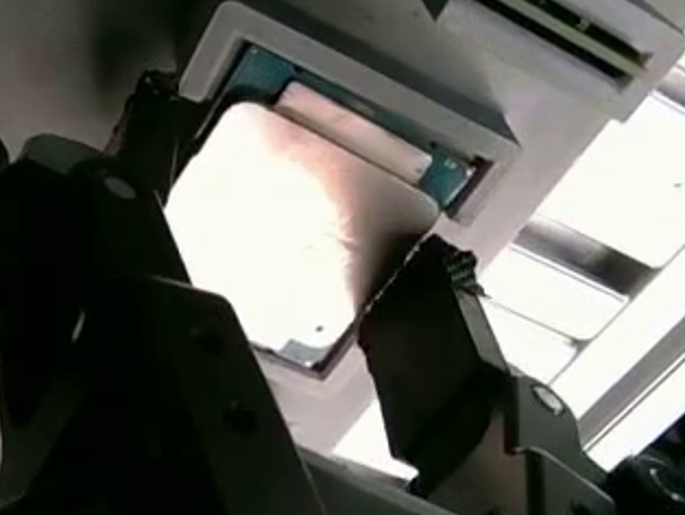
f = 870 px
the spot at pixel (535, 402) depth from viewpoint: 122 millimeters.
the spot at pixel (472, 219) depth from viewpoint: 158 millimeters.
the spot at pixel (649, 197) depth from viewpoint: 184 millimeters.
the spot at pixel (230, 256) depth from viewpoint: 152 millimeters.
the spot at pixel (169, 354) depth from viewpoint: 81 millimeters.
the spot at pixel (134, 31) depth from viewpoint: 142 millimeters.
